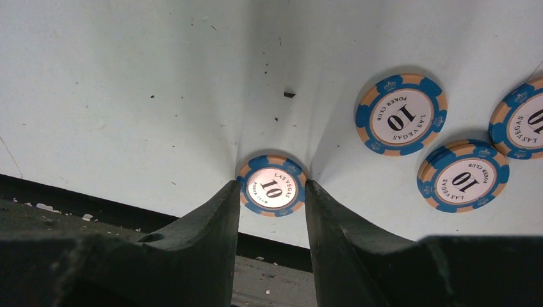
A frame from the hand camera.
| required jaw opening for the chip at [400, 118] | 40 mm |
